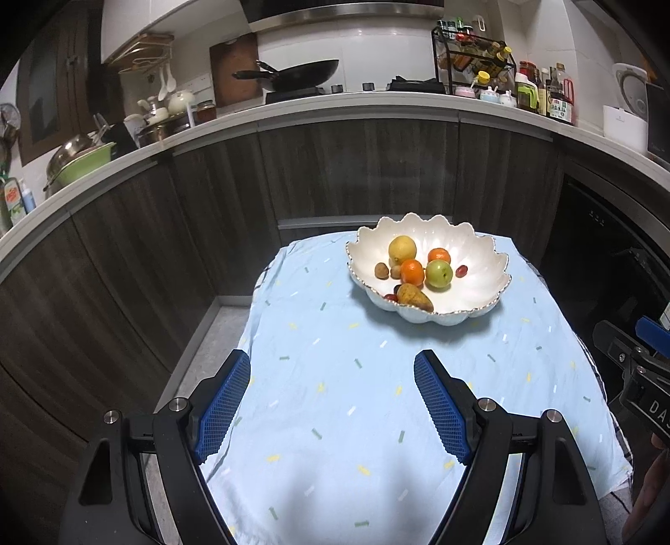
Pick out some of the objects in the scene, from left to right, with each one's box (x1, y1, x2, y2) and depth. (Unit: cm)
- black wok: [232, 60, 339, 92]; 68.9 cm
- white scalloped bowl: [346, 213, 511, 326]; 39.2 cm
- brown potato: [374, 262, 389, 280]; 44.4 cm
- brown potato: [397, 283, 434, 312]; 35.8 cm
- orange fruit: [400, 260, 425, 286]; 40.3 cm
- green apple: [425, 260, 454, 289]; 39.3 cm
- orange fruit: [428, 248, 451, 264]; 43.6 cm

